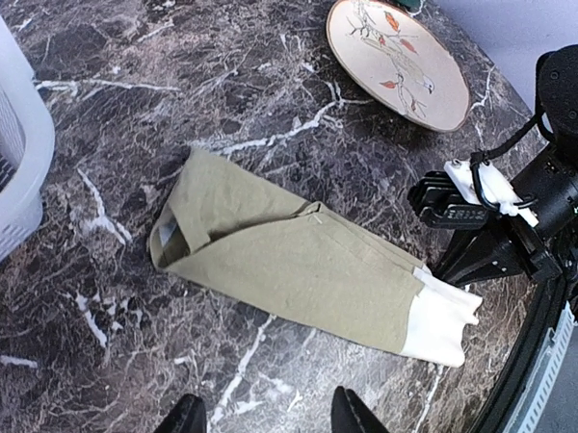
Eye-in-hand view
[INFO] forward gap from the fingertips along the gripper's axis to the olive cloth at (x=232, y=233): 5.9 in
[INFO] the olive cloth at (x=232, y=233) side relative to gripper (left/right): left
